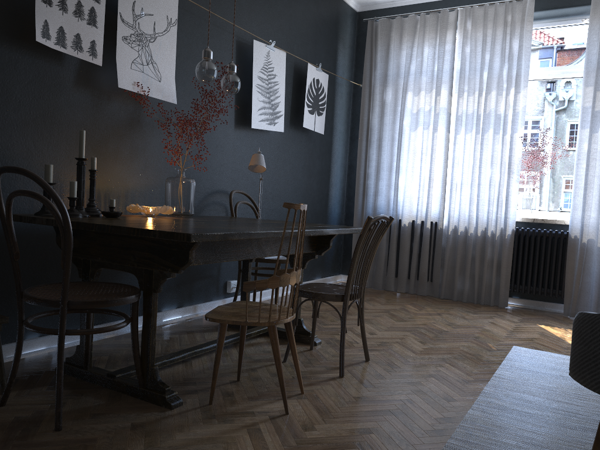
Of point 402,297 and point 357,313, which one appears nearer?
point 357,313

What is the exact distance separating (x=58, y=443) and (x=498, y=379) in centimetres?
206

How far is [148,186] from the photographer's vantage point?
128 inches

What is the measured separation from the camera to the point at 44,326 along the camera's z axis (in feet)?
8.90

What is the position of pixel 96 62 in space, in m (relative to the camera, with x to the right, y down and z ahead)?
(-1.07, -0.90, 2.74)

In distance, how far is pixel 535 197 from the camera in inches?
188

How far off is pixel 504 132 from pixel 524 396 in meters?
2.91

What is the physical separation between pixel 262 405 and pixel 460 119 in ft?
12.0

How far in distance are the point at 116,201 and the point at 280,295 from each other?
6.55ft

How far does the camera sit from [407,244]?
5.23m

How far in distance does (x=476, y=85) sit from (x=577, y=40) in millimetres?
985

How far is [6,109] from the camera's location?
245 cm

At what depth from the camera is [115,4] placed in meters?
2.93

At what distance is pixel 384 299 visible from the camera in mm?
4821

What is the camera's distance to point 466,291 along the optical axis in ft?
16.1

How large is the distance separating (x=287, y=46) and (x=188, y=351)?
292cm

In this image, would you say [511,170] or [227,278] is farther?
[511,170]

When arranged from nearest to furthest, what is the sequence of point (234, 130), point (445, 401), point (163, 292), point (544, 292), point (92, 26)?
point (445, 401)
point (92, 26)
point (163, 292)
point (234, 130)
point (544, 292)

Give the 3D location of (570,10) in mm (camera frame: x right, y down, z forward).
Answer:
(2429, -2003, 4666)

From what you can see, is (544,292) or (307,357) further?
(544,292)

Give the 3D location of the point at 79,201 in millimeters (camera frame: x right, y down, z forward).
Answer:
(-1036, -148, 2446)

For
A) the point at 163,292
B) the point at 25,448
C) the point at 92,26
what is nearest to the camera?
the point at 25,448

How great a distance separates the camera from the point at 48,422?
189 cm
